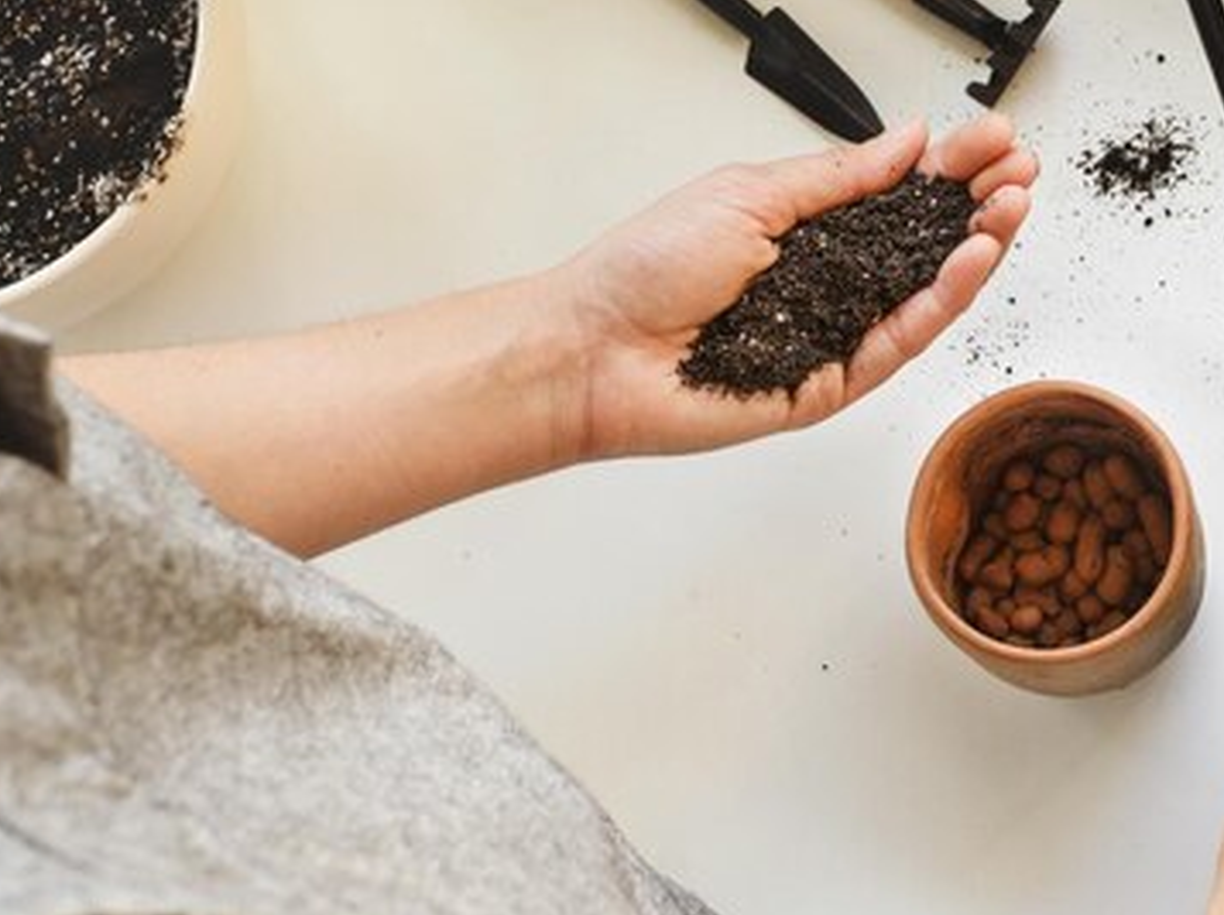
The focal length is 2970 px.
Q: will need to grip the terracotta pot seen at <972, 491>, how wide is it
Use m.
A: 0.087 meters
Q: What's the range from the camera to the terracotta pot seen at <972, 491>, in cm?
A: 90.8 centimeters
